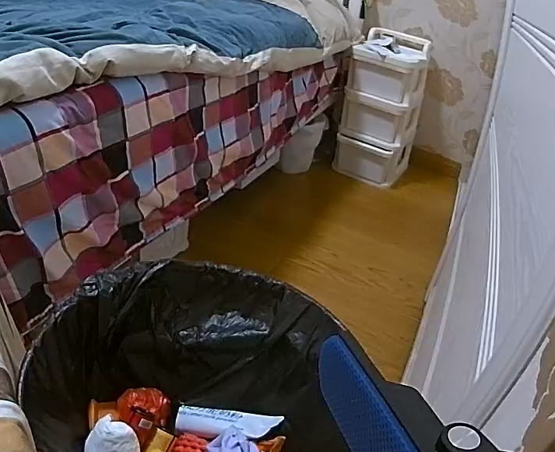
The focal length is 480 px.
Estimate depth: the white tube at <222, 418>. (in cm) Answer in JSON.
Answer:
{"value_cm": 39.7}
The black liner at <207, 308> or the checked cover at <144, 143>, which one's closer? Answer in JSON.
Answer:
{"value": "black liner"}
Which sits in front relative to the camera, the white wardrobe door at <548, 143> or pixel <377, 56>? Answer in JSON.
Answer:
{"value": "white wardrobe door at <548, 143>"}
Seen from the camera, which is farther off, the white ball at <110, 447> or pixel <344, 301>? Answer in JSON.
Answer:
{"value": "pixel <344, 301>"}
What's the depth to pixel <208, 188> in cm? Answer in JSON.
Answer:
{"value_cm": 114.3}
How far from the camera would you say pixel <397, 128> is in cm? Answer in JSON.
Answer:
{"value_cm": 182.8}
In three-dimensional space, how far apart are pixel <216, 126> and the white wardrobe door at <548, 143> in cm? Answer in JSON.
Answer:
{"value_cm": 80.9}
